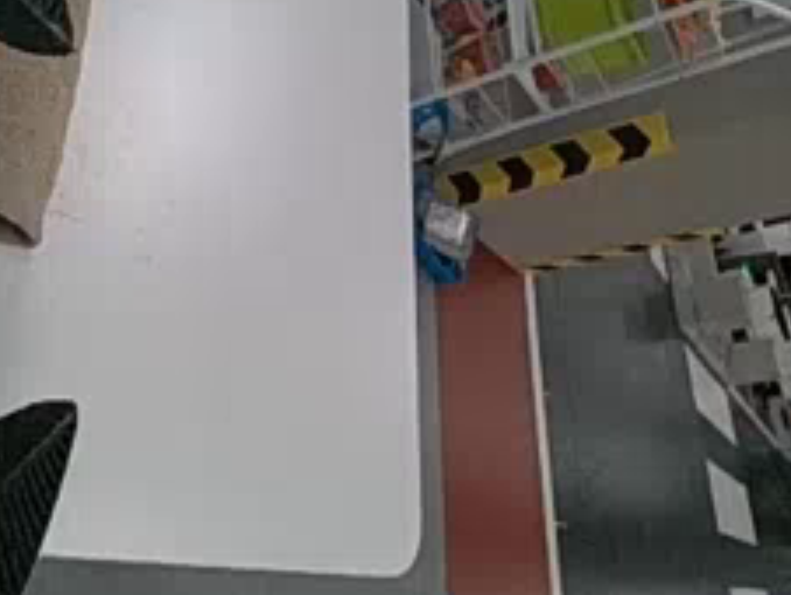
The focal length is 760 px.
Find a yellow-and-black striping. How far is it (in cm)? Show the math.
Pixel: (621, 145)
Opposite edges: (445, 192), (668, 130)
Span in pixels = √((668 − 445)² + (192 − 130)²) = 231 px
True span ≈ 74.5 cm
Depth = focal length × true span ÷ span in pixels = 760 × 74.5 ÷ 231 = 245.1 cm
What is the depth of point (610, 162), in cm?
240.9
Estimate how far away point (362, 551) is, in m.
0.46
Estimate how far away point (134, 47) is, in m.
0.40
